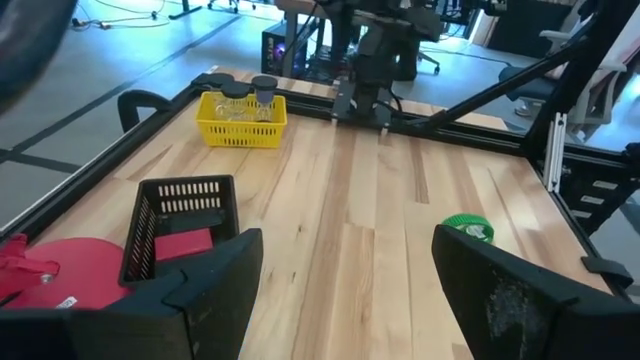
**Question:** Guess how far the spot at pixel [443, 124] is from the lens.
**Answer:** ~67.4 cm.

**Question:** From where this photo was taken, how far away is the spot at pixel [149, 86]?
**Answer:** ~257.5 cm.

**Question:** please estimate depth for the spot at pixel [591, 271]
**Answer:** ~44.3 cm.

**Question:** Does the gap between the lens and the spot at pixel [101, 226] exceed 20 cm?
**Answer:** Yes.

